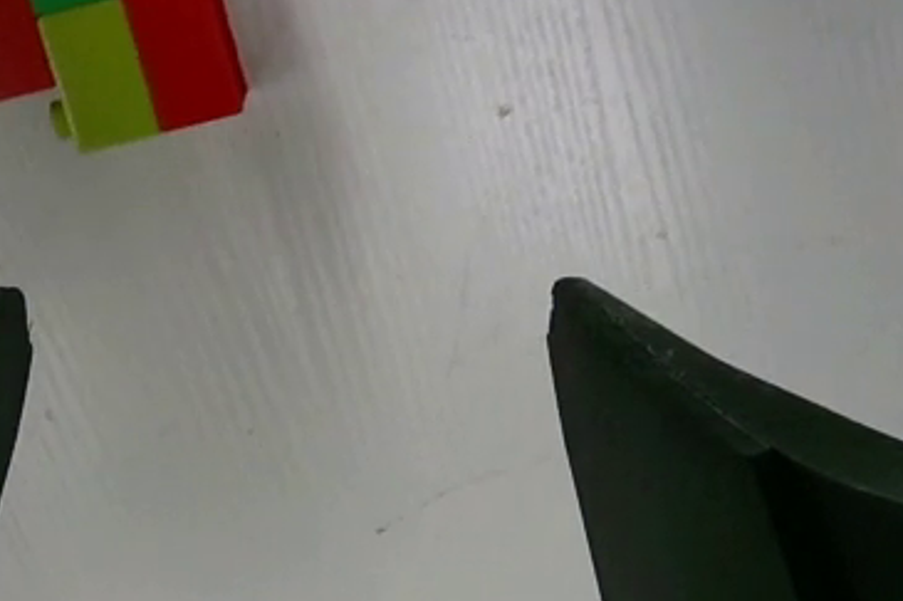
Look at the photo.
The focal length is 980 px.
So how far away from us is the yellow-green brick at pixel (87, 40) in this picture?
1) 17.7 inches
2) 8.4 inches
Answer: 2
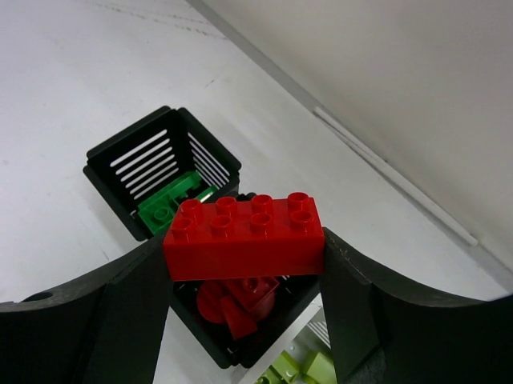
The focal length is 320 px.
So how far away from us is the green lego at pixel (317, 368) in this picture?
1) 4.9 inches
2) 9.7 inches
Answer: 2
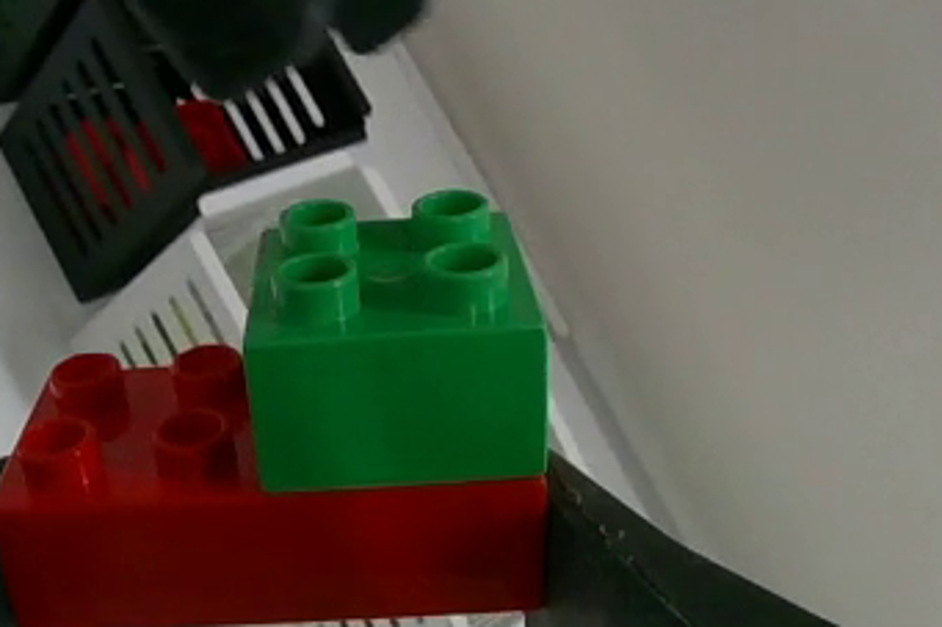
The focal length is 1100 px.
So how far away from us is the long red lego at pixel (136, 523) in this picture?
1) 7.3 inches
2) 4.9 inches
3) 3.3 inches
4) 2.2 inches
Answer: 2
